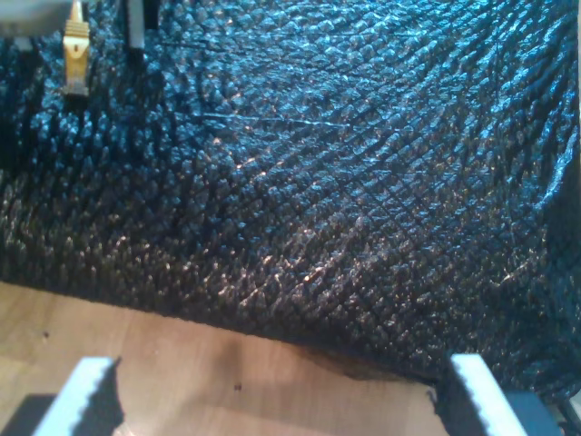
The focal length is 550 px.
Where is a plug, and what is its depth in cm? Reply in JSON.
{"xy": [75, 50], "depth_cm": 27.3}
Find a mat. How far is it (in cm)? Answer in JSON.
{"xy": [362, 182], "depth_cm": 26.7}
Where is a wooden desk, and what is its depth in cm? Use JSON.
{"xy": [182, 364], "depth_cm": 32.4}
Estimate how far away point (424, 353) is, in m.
0.244
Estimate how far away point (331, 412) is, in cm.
32.3
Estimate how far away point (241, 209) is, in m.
0.254
